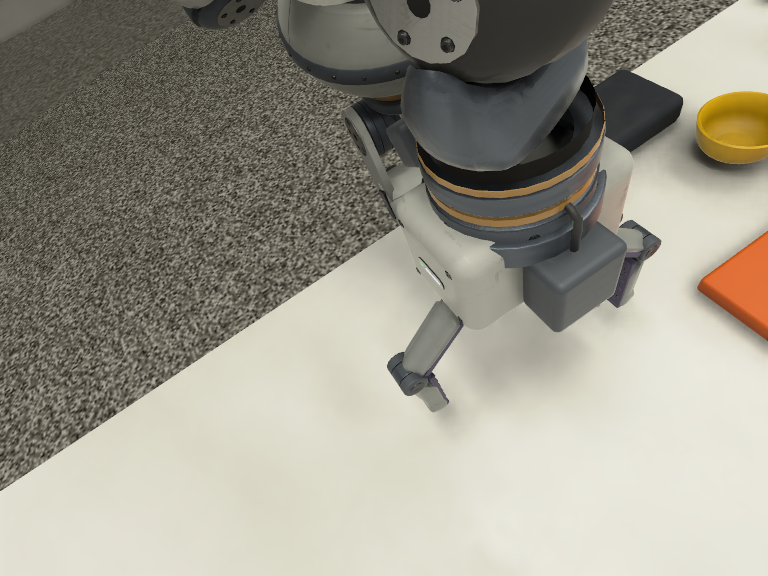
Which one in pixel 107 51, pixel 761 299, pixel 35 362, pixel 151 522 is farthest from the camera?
pixel 107 51

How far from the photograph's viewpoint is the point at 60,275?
2.00 m

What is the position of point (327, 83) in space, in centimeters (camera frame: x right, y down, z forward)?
(-8.1, -29.4, 66.0)

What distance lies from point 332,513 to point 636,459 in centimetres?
19.7

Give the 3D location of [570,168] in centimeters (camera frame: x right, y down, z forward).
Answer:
(5.9, -3.8, 14.5)

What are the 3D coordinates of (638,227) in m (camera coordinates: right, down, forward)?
(0.139, -0.033, 0.251)

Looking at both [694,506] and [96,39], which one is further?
[96,39]

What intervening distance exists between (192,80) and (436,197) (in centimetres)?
291.2

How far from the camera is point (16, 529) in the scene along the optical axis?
1.210ft

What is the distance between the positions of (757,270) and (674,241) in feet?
0.18

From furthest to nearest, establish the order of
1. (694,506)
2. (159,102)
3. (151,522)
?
(159,102)
(151,522)
(694,506)

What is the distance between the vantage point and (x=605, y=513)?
27.0cm

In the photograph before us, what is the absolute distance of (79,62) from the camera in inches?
125.47

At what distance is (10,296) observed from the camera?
2.01 meters

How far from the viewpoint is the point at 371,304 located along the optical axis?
391 millimetres

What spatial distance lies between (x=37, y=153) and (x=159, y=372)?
1950 millimetres

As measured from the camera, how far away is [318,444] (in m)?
0.34

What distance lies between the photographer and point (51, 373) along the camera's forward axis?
1702 millimetres

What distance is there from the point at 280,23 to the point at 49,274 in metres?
1.93

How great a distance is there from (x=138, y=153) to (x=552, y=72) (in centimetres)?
264.6

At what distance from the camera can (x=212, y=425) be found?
37.1 centimetres

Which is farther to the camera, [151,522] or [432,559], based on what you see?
[151,522]
